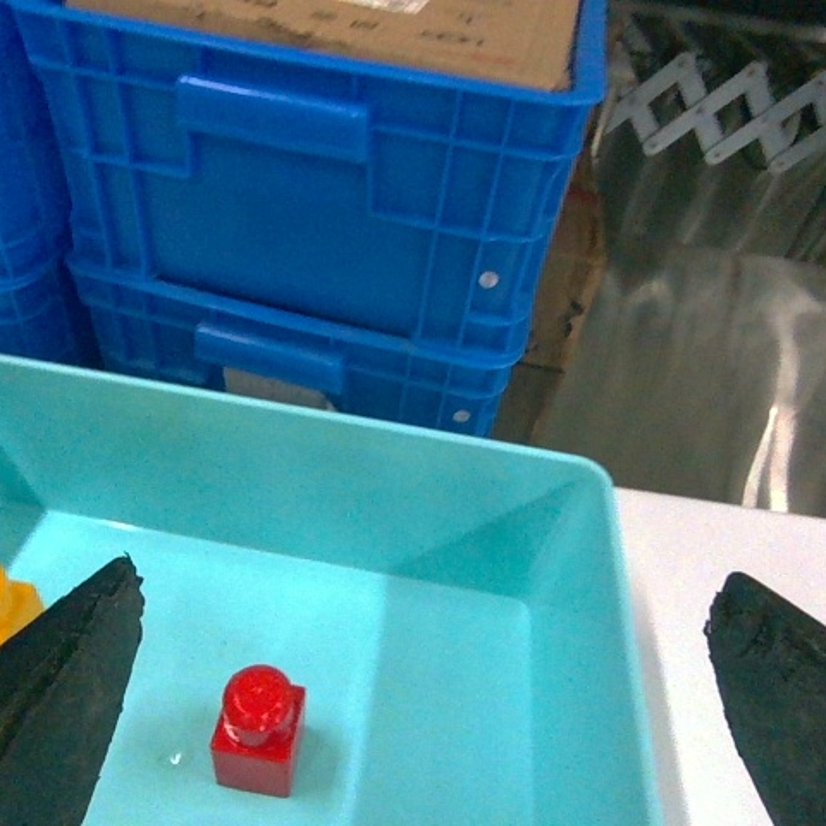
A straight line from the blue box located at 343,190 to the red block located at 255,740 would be 28 cm long.
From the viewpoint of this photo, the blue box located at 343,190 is 38 cm away.
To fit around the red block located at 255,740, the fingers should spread 3 cm.
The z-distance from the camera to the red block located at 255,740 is 25 cm.
